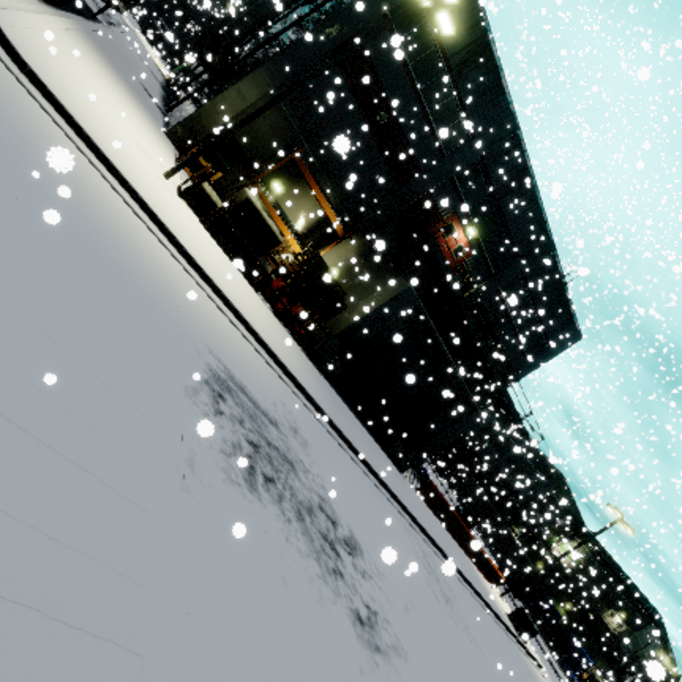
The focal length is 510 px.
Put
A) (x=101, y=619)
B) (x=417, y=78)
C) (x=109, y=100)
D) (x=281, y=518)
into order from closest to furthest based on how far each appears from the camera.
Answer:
1. (x=101, y=619)
2. (x=281, y=518)
3. (x=109, y=100)
4. (x=417, y=78)

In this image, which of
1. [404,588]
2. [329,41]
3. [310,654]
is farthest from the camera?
[329,41]

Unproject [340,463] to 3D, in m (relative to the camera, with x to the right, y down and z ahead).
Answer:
(0.01, 3.53, 14.45)

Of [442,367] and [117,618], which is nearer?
[117,618]

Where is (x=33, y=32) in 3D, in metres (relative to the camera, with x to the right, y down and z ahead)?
(-6.77, -6.83, 11.80)

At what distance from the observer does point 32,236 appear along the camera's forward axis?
20.8ft

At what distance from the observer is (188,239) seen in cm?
1317

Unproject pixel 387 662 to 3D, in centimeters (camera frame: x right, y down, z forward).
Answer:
(78, 529, 812)

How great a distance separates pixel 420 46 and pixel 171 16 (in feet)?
220

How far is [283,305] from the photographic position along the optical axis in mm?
18478

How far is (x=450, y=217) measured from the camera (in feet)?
90.9

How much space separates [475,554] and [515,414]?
30.1 feet

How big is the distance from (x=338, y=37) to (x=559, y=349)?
24.3 metres

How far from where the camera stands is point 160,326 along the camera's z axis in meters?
8.32

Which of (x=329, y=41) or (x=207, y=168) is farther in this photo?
(x=329, y=41)

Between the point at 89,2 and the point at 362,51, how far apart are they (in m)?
18.0

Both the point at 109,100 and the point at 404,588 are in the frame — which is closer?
the point at 404,588

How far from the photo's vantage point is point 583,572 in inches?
3021

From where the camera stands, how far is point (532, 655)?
96.6ft

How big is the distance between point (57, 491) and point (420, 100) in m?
24.7

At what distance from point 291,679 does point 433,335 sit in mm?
17039

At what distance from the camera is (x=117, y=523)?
4422mm

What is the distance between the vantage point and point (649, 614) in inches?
2654
